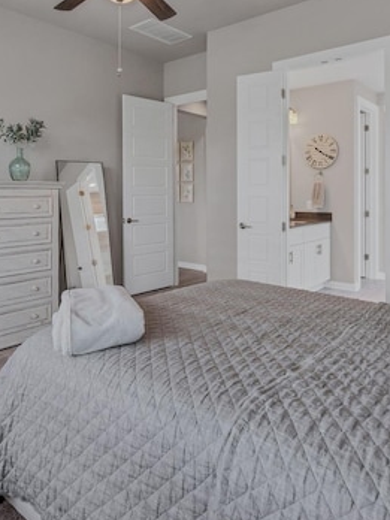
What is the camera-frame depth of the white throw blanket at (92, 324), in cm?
154.2
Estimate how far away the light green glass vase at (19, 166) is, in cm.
385.2
